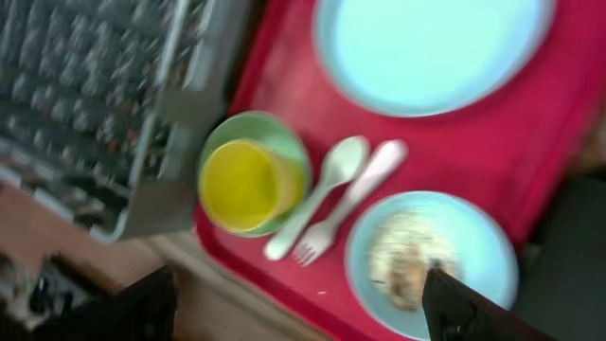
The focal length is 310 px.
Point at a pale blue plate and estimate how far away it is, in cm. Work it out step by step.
Location: (431, 47)
Endpoints: (320, 58), (526, 58)
Size in pixels = 526 − 320 = 206 px
Actual size ≈ 17.1 cm
Distance = focal length × actual size / size in pixels = 310 × 17.1 / 206 = 25.7 cm
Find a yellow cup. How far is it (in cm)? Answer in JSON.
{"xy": [241, 185], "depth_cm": 28.3}
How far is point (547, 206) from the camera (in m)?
0.242
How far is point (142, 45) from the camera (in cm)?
38.8
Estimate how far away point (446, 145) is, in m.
0.277
